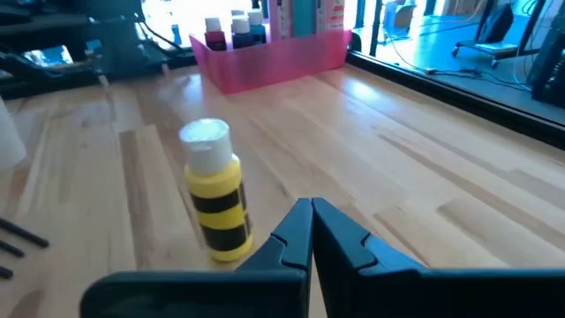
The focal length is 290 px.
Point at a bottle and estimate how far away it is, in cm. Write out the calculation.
Pixel: (213, 169)
Edges: (190, 194), (242, 185)
Span in the image = √((242 − 190)² + (194 − 185)²) = 53 px
True span ≈ 3.1 cm
Depth = focal length × true span / span in the image = 290 × 3.1 / 53 = 17.0 cm
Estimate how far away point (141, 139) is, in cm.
34.6
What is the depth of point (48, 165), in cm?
30.8
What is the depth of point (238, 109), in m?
0.401
